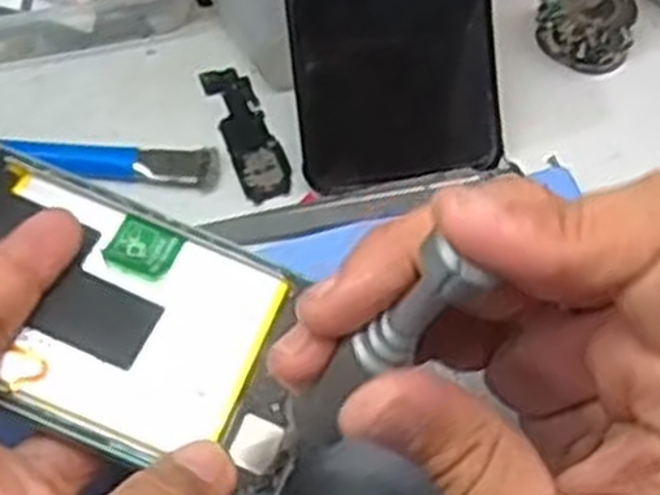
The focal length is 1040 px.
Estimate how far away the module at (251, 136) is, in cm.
41.9
